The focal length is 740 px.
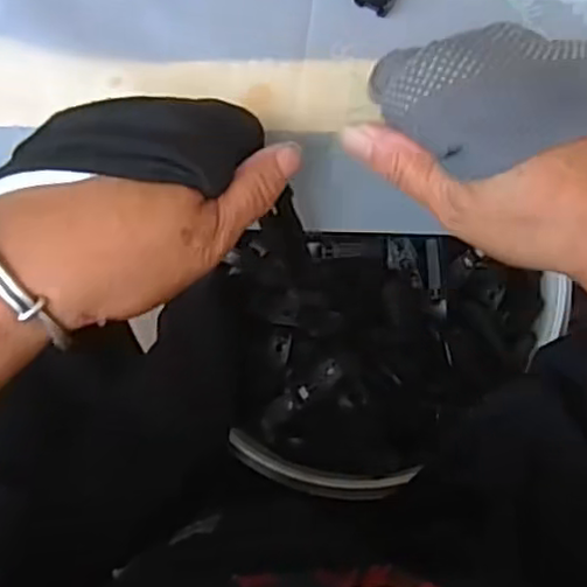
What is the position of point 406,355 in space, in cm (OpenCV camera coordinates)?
(8.1, 4.2, 53.6)

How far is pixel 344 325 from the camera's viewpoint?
54.2 cm

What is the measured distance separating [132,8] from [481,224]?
8.75 inches

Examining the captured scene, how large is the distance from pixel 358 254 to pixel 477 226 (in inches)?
11.23

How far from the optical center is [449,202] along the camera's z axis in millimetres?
269

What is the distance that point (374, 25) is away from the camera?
0.347 m

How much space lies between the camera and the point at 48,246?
0.864 ft

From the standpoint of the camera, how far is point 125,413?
0.481 metres

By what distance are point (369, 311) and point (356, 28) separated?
9.27 inches

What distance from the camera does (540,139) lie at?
24.5 cm

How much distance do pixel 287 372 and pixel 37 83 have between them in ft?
0.900

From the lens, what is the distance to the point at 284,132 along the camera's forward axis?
1.162 ft

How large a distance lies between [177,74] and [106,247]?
13.3 cm

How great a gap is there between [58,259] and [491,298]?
35.7 centimetres

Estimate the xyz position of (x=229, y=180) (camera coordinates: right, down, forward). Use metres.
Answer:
(-0.024, -0.045, 0.294)

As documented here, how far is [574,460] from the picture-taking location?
38.7 cm

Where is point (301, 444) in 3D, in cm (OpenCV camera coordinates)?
(1.0, 10.0, 55.6)

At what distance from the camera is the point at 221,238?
0.951 feet
